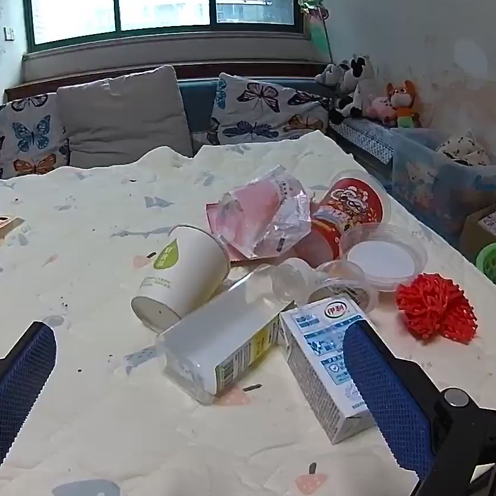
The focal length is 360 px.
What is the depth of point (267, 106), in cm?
165.9
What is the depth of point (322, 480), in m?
0.18
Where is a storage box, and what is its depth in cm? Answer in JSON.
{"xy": [445, 177], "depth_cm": 93.1}
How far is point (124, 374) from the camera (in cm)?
27.1
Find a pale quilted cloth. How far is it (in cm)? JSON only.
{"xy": [93, 433], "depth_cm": 22.1}
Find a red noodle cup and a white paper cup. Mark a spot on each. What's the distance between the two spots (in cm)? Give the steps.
Red noodle cup: at (353, 204), depth ≈ 37.1 cm
White paper cup: at (182, 273), depth ≈ 29.7 cm
Offset in the image plane ≈ 19.8 cm
Depth offset = 37.1 - 29.7 = 7.4 cm
Total distance = sqrt(offset in the image plane^2 + depth offset^2) = sqrt(19.8^2 + 7.4^2) = 21.1 cm
